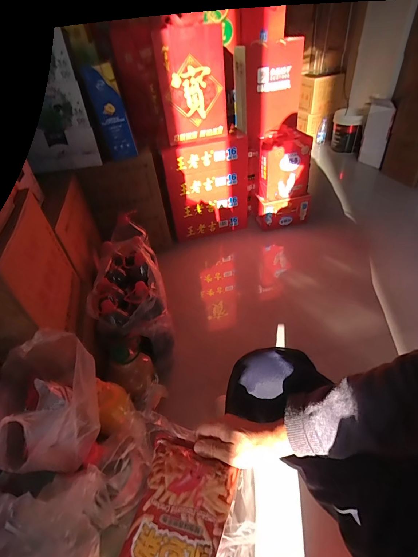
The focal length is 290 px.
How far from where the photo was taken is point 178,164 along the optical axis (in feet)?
4.382

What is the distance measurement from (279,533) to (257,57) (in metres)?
1.678

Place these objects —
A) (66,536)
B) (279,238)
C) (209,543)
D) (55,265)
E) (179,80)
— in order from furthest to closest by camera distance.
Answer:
(279,238), (179,80), (55,265), (66,536), (209,543)

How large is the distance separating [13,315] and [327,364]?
93.3 cm

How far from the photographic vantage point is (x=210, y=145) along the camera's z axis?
1.338 m

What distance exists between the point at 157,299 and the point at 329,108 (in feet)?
7.579

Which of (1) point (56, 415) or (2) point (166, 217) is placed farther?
(2) point (166, 217)

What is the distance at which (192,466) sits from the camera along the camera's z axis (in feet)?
1.211

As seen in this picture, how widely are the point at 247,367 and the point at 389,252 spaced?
1.287 m

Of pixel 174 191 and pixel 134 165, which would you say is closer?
pixel 134 165

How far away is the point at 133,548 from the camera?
1.035ft

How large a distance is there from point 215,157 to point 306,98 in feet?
5.251

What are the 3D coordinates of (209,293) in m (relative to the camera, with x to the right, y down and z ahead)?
(0.004, 0.102, 1.963)

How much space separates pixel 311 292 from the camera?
1248mm

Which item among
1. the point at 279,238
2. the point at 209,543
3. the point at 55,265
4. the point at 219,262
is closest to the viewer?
the point at 209,543

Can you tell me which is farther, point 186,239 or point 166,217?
point 186,239

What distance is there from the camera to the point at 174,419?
0.949m

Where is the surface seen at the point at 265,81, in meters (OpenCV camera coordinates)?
(0.256, -0.885, 1.302)

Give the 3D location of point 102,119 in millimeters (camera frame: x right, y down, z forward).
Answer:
(-403, -602, 1099)

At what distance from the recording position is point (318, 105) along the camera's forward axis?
233.6 centimetres

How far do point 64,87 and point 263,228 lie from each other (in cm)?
111.4

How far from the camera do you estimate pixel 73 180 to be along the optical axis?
1112mm

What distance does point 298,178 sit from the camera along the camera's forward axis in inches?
58.79
